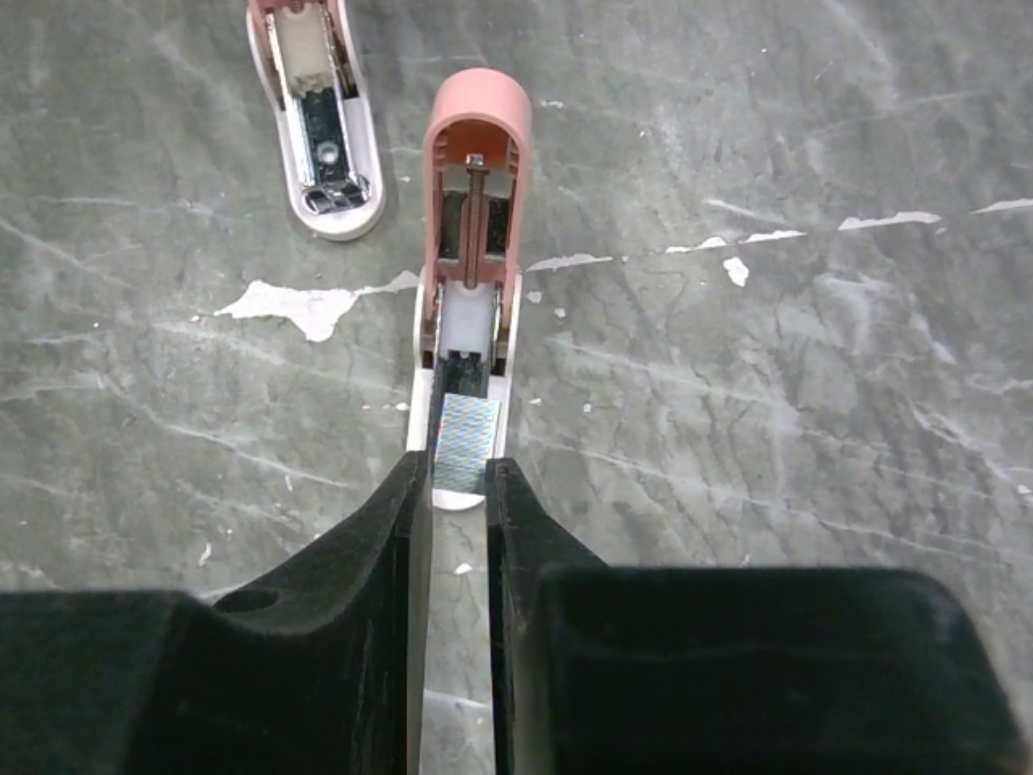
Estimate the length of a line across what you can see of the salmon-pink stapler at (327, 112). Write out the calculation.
True span ≈ 2.7 cm
Edges: (276, 125), (369, 103)
Span in the image = √((369 − 276)² + (125 − 103)²) = 96 px
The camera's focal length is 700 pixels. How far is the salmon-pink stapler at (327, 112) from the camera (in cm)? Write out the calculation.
Depth = focal length × true span ÷ span in the image = 700 × 2.7 ÷ 96 = 19.7 cm
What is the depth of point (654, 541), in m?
0.202
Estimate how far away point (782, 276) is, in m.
0.207
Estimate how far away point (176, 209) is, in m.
0.208
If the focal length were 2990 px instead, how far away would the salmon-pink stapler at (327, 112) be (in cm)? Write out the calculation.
Depth = focal length × true span ÷ span in the image = 2990 × 2.7 ÷ 96 = 84.1 cm
